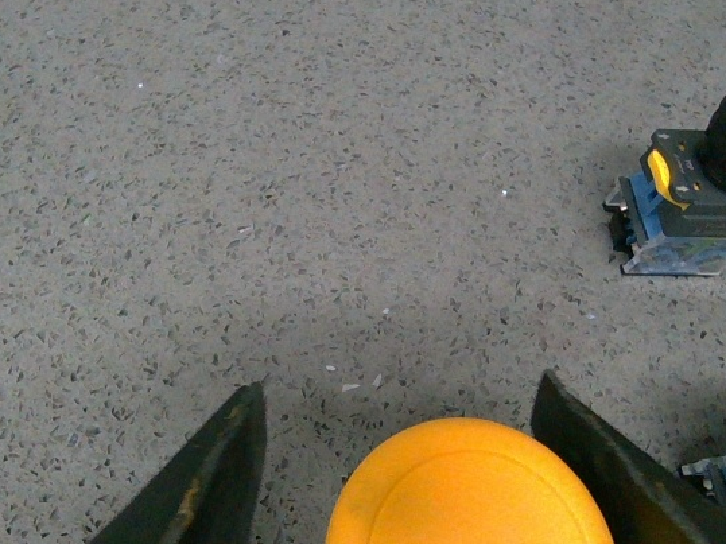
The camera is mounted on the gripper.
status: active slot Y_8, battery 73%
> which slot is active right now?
the active slot is Y_8.
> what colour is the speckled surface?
grey
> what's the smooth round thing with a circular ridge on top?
looks like a round cap or lid
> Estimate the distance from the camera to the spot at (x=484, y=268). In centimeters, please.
17.4 cm.
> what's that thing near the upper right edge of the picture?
a small switch or joystick-like part
